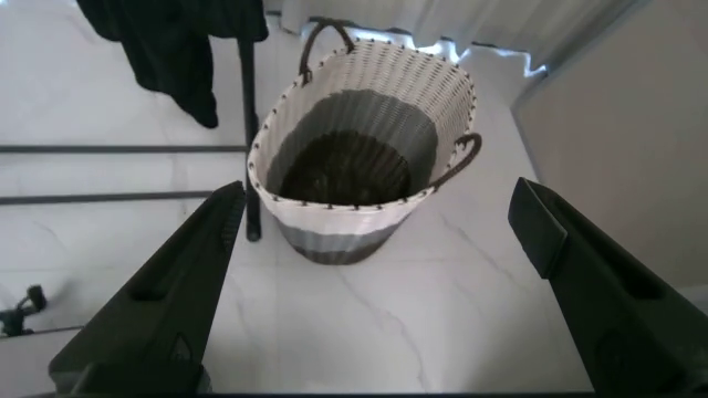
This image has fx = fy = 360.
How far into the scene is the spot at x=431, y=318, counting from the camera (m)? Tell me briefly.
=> Maybe 0.988 meters.
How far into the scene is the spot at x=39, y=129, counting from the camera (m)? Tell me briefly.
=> Maybe 0.941 meters.
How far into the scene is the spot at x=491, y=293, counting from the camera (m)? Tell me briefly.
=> Maybe 1.064 meters.
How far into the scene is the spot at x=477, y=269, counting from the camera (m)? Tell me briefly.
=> Maybe 1.085 meters.
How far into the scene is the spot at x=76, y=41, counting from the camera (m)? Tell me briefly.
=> Maybe 1.072 meters.
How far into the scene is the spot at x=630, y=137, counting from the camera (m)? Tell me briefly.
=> Maybe 1.018 meters.
